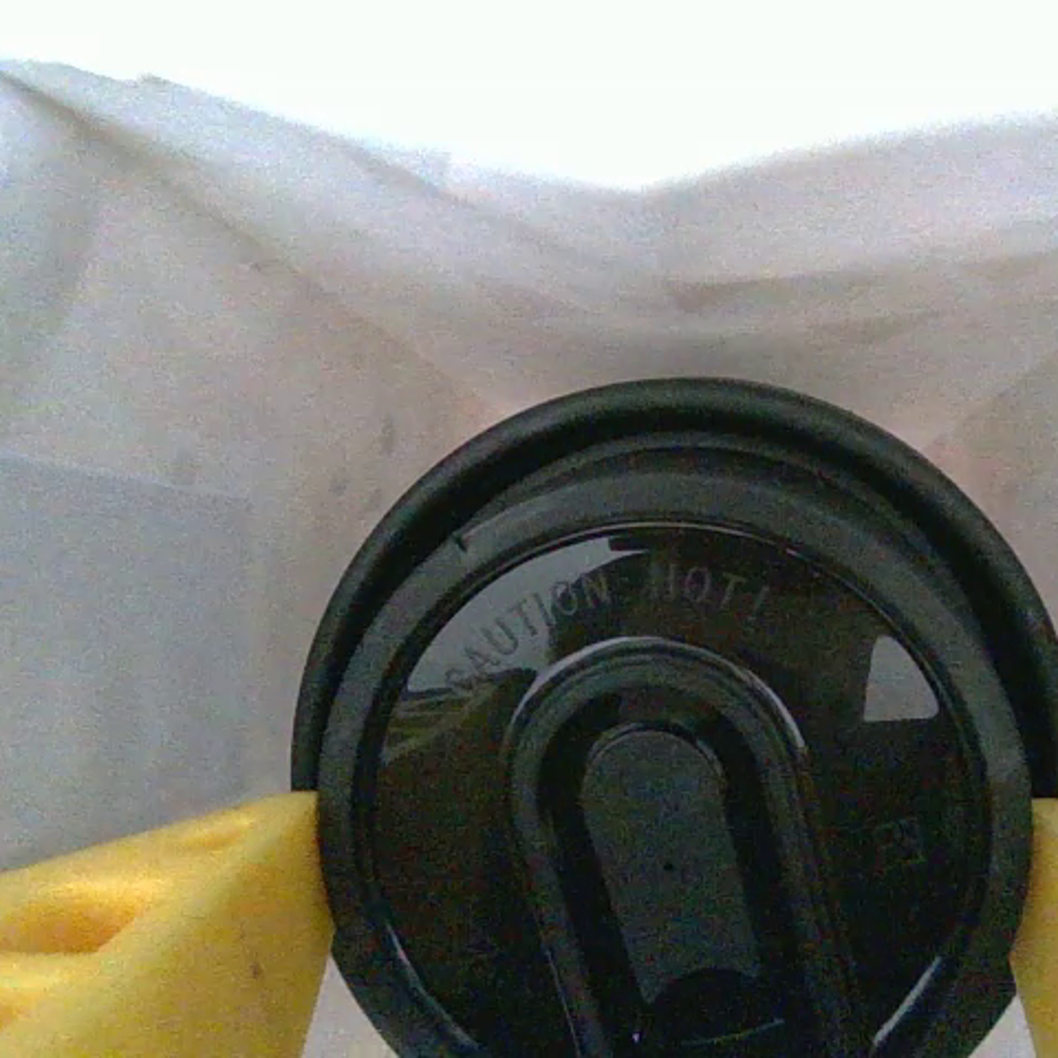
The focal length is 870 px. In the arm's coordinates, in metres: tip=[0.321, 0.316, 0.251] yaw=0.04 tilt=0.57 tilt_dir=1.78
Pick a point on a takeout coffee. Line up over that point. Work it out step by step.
Takeout coffee: pixel (675, 664)
Going straight down, the gripper lands at: (671, 838)
Offset right in the image: about 0.002 m
Offset up in the image: about 0.019 m
Image right, in the arm's axes = (cos(yaw), sin(yaw)) = (cos(0.04), sin(0.04)) = (0.999, 0.040)
Image up, in the arm's axes = (-sin(yaw), cos(yaw)) = (-0.040, 0.999)
Move = offset right * image right + offset up * image up = 0.002 * (0.999, 0.040) + 0.019 * (-0.040, 0.999) = (0.001, 0.019) m
Goal = tip + move = (0.321, 0.316) + (0.001, 0.019) = (0.322, 0.335) m
Distance to move = sqrt(0.001^2 + 0.019^2) = 0.019 m
Already lined up (within 0.02 m)? 0.019 < 0.02, so yes
